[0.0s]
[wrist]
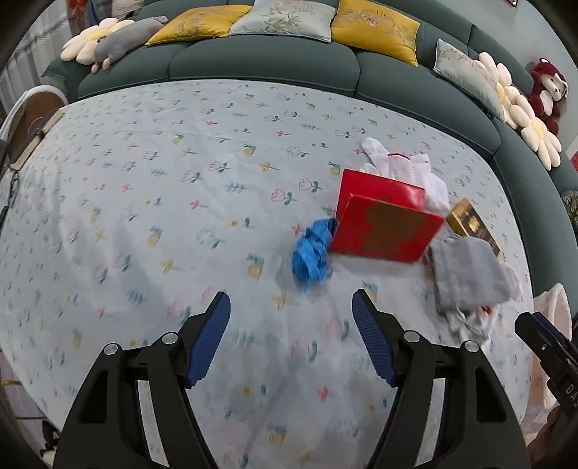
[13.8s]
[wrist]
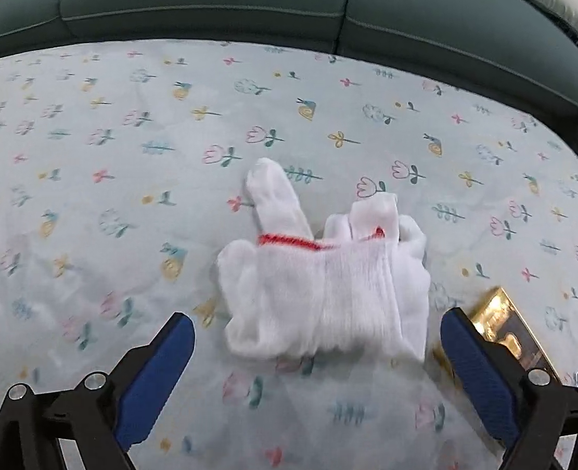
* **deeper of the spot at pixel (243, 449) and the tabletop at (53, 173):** the tabletop at (53, 173)
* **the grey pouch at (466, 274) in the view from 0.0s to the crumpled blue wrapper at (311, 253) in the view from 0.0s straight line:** 15.3 cm
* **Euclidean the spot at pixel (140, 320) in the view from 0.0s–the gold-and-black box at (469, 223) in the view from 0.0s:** 35.0 cm
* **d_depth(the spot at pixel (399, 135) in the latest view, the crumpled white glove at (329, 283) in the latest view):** 8.5 cm
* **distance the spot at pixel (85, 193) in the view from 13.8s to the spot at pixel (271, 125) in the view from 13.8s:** 13.2 cm
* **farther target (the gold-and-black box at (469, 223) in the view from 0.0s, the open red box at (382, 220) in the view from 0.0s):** the gold-and-black box
